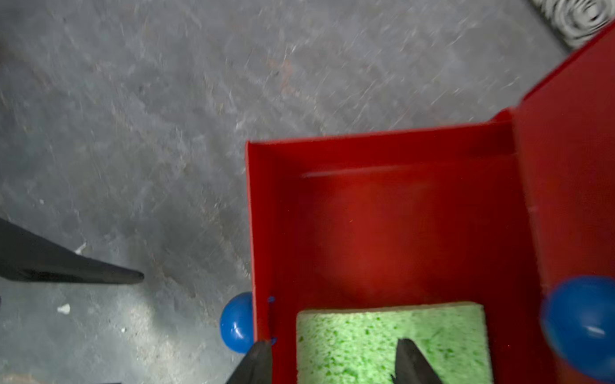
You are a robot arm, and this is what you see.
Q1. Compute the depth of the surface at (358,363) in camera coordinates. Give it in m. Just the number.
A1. 0.176

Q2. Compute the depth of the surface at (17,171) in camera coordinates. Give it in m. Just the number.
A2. 0.314

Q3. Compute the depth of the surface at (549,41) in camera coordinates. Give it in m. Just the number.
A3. 0.315

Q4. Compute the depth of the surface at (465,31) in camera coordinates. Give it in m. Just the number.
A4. 0.322

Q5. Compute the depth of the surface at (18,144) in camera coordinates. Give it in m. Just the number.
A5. 0.320

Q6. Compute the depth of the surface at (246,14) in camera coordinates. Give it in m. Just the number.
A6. 0.338

